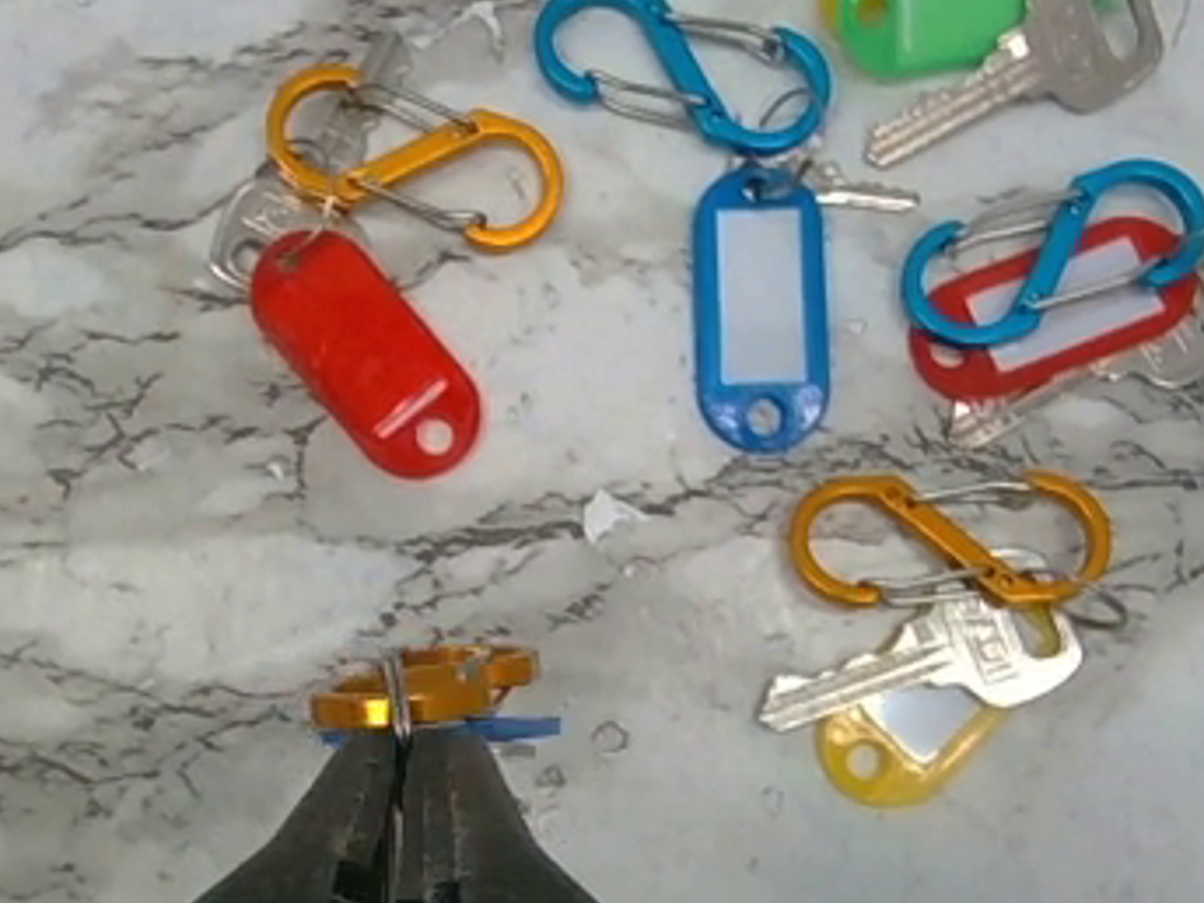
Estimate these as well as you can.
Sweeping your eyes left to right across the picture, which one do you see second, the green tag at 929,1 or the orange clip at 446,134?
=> the green tag
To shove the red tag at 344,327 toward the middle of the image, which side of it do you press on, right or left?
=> left
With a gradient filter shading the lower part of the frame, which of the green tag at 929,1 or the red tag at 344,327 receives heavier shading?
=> the red tag
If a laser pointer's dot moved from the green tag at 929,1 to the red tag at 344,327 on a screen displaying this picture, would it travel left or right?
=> left
